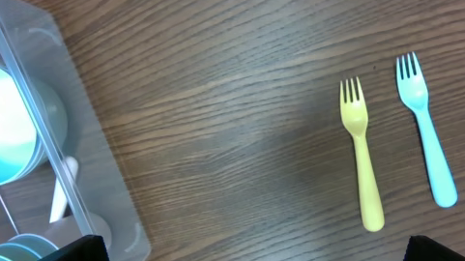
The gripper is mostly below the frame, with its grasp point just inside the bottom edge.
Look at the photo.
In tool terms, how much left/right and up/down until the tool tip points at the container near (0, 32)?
Left: 0.198 metres, then up: 0.046 metres
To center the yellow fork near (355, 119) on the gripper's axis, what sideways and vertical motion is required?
Right: 0.102 metres, then down: 0.040 metres
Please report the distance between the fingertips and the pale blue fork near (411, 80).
0.271 metres
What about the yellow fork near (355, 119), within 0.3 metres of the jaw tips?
Yes
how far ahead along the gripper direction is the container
0.184 metres
